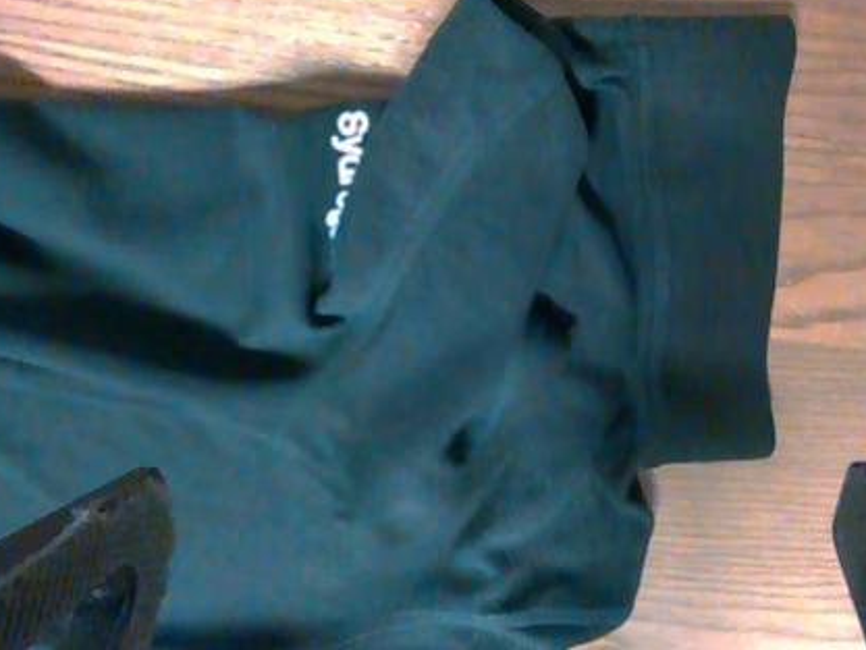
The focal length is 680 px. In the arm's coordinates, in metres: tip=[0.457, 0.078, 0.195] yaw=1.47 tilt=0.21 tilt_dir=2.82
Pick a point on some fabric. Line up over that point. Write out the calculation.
Fabric: at (391, 310)
Where the gripper would land: (479, 251)
Gap right in the image ~ -0.039 m
Gap up in the image ~ -0.027 m
Image right, in the arm's axes = (cos(yaw), sin(yaw)) = (cos(1.47), sin(1.47)) = (0.101, 0.995)
Image up, in the arm's axes = (-sin(yaw), cos(yaw)) = (-0.995, 0.101)
Move = gap right * image right + gap up * image up = -0.039 * (0.101, 0.995) + (-0.027) * (-0.995, 0.101) = (0.023, -0.042) m
Goal = tip + move = (0.457, 0.078) + (0.023, -0.042) = (0.480, 0.036) m
Length of the move = sqrt(0.023**2 + (-0.042)**2) = 0.048 m
Lined up already (within 0.02 m)? 0.048 >= 0.02, so no
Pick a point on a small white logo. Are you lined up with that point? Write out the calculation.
Small white logo: at (354, 121)
Where the gripper would land: (479, 251)
Gap right in the image ~ -0.049 m
Gap up in the image ~ 0.054 m
Image right, in the arm's axes = (cos(yaw), sin(yaw)) = (cos(1.47), sin(1.47)) = (0.101, 0.995)
Image up, in the arm's axes = (-sin(yaw), cos(yaw)) = (-0.995, 0.101)
Move = gap right * image right + gap up * image up = -0.049 * (0.101, 0.995) + 0.054 * (-0.995, 0.101) = (-0.059, -0.043) m
Goal = tip + move = (0.457, 0.078) + (-0.059, -0.043) = (0.398, 0.035) m
Length of the move = sqrt((-0.059)**2 + (-0.043)**2) = 0.073 m
Lined up (within 0.02 m)? 0.073 >= 0.02, so no
